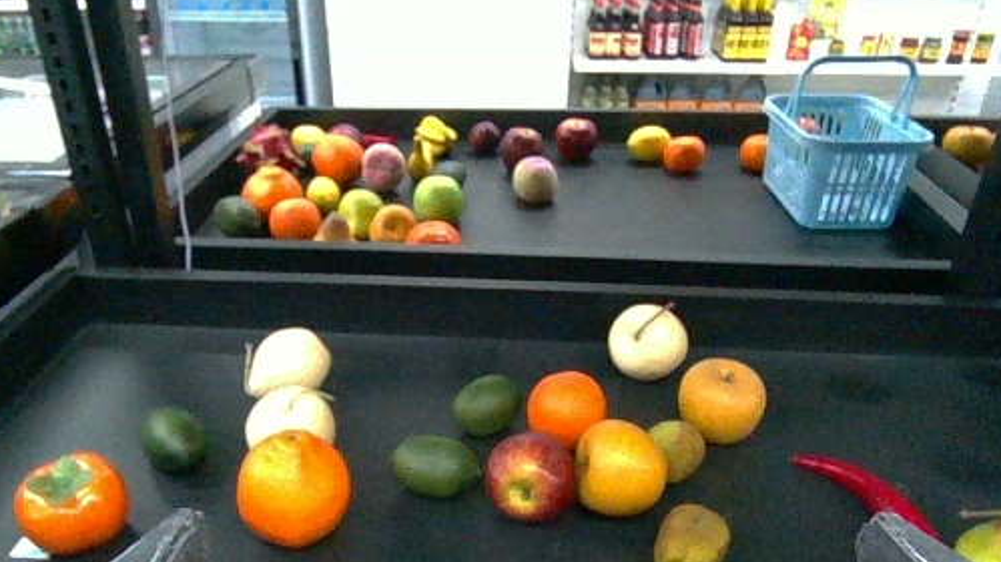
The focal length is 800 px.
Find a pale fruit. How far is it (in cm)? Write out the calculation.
Pixel: (646, 334)
Edge pixels: (608, 342), (687, 342)
Span in pixels = 687 - 608 = 79 px
Physical span ≈ 8.7 cm
Distance = focal length × physical span / span in pixels = 800 × 8.7 / 79 = 88.1 cm
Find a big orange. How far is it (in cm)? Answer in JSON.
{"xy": [566, 402], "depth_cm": 77.7}
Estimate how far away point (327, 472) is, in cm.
67.2
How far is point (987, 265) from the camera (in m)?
0.965
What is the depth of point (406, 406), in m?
0.872
